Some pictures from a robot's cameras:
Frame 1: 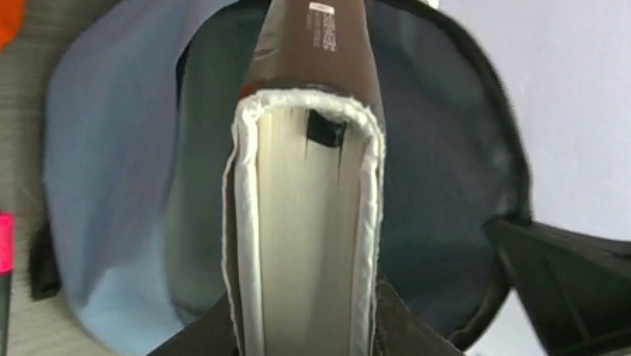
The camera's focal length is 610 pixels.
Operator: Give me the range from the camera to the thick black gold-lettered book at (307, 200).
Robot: About 78 mm.
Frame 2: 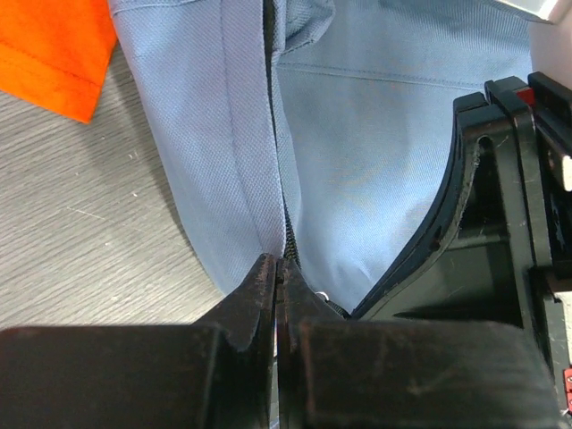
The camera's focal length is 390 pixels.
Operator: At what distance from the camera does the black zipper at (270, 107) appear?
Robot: About 140 mm.
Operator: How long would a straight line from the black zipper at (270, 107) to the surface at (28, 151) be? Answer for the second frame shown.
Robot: About 131 mm.
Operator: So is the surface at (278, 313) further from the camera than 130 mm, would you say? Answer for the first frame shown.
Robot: No.
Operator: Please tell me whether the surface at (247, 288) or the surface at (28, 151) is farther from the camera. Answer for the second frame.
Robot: The surface at (28, 151).
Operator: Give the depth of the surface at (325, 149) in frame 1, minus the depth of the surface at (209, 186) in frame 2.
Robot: -86 mm.
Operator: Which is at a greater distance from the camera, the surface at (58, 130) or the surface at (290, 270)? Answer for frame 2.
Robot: The surface at (58, 130).
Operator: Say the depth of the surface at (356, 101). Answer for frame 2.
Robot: About 217 mm.
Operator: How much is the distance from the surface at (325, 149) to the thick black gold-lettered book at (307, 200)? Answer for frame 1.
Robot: About 7 mm.
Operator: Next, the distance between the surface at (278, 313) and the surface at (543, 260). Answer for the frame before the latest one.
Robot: About 273 mm.
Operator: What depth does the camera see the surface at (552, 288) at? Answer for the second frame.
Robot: About 110 mm.
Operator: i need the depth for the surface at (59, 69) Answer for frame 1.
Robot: About 364 mm.
